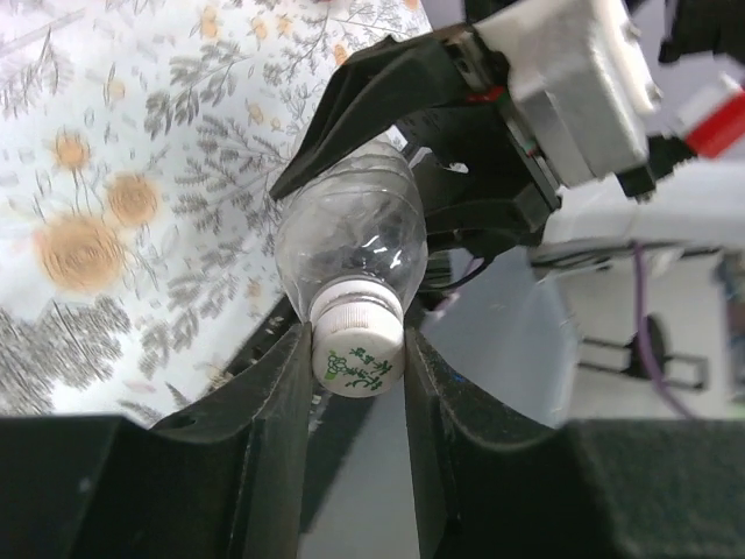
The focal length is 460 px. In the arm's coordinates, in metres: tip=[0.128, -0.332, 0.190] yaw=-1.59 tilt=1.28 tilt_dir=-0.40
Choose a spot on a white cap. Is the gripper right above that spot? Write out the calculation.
White cap: pixel (355, 313)
Spot straight below the gripper: (127, 356)
Gap right in the picture ≈ -0.011 m (measured in the arm's xy plane; from this camera angle, the point appears right of the landing spot)
Gap up in the picture ≈ 0.007 m
Picture right, in the arm's axes = (cos(yaw), sin(yaw)) = (cos(-1.59), sin(-1.59)) = (-0.019, -1.000)
Picture up, in the arm's axes = (-sin(yaw), cos(yaw)) = (1.000, -0.019)
Move = gap right · picture right + gap up · picture up = -0.011 · (-0.019, -1.000) + 0.007 · (1.000, -0.019) = (0.007, 0.011) m
Goal = tip + move = (0.128, -0.332) + (0.007, 0.011) = (0.135, -0.321) m
Length of the move = √(0.007² + 0.011²) = 0.013 m
Lined up (within 0.02 m)? 0.013 < 0.02, so yes
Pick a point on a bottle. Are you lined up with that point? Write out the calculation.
Bottle: pixel (350, 247)
Spot straight below the gripper: (127, 356)
Gap right in the picture ≈ 0.007 m
Gap up in the picture ≈ 0.035 m
Picture right, in the arm's axes = (cos(yaw), sin(yaw)) = (cos(-1.59), sin(-1.59)) = (-0.019, -1.000)
Picture up, in the arm's axes = (-sin(yaw), cos(yaw)) = (1.000, -0.019)
Move = gap right · picture right + gap up · picture up = 0.007 · (-0.019, -1.000) + 0.035 · (1.000, -0.019) = (0.035, -0.008) m
Goal = tip + move = (0.128, -0.332) + (0.035, -0.008) = (0.163, -0.340) m
Length of the move = √(0.035² + (-0.008)²) = 0.036 m
Lined up (within 0.02 m)? 0.036 ≥ 0.02, so no
